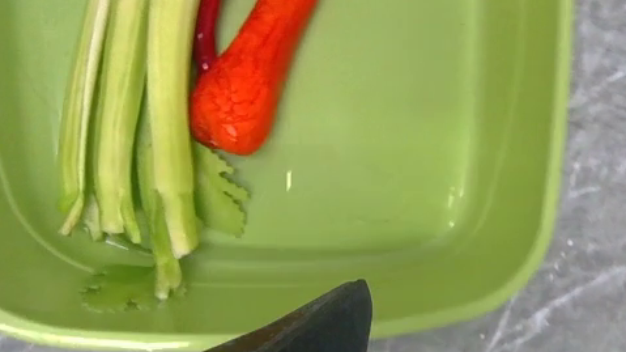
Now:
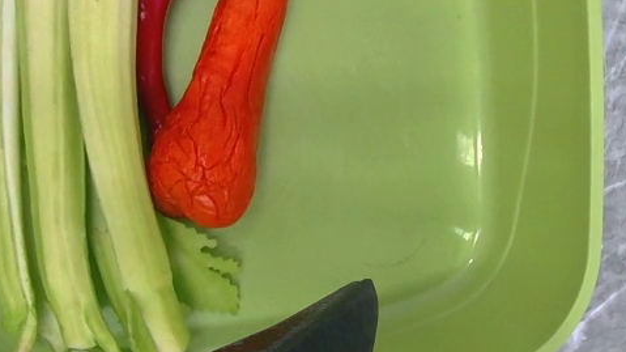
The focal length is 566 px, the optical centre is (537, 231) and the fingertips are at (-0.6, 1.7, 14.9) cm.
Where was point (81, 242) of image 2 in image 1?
[129, 148]
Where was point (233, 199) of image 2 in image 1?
[252, 133]
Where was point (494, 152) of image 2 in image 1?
[478, 144]
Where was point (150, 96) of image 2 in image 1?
[203, 45]
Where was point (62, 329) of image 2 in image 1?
[100, 214]
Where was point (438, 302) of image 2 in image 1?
[414, 261]
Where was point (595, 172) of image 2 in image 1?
[552, 175]
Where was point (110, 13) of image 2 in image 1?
out of view
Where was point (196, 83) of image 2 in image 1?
[239, 38]
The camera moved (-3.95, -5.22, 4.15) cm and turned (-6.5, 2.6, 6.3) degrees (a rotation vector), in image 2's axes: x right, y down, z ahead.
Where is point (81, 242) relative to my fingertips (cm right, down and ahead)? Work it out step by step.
Match in image 1: (129, 148)
Lens distortion: small
Without the rotation = (129, 148) rotated by (6.5, -2.6, -6.3) degrees = (69, 127)
Parallax in y = 127 - 242 = -115 px
Pixels from centre = 127 - 231 = -104 px
Depth = (focal length × move down - pixels from centre × move ahead) / parallax = (566 × (-5.22) - (-104) × 4.15) / (-115) = (-2954.52 - (-431.6)) / (-115) = -2522.92 / (-115) = 21.9 cm
Right of the camera ≈ -17.9 cm
Down from the camera ≈ 0.5 cm
Offset = (right, down, depth) - fingertips = (-17.9, 0.5, 21.9) - (-0.6, 1.7, 14.9) = (-17.3, -1.2, 7.0) cm
Is that point where the fingertips would close? no
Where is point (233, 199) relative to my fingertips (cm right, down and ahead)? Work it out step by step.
Match in image 1: (252, 133)
Lens distortion: small
Without the rotation = (252, 133) rotated by (6.5, -2.6, -6.3) degrees = (199, 97)
Parallax in y = 97 - 199 = -102 px
Pixels from centre = 97 - 231 = -134 px
Depth = (focal length × move down - pixels from centre × move ahead) / parallax = (566 × (-5.22) - (-134) × 4.15) / (-102) = (-2954.52 - (-556.1)) / (-102) = -2398.42 / (-102) = 23.5 cm
Right of the camera = (x - centre x) × depth / focal length = (233 - 537) × 23.5 / 566 = -12.6 cm
Down from the camera = (y - centre y) × depth / focal length = (199 - 231) × 23.5 / 566 = -1.3 cm
Offset = (right, down, depth) - fingertips = (-12.6, -1.3, 23.5) - (-0.6, 1.7, 14.9) = (-12.0, -3.0, 8.6) cm
Is that point where the fingertips would close? no
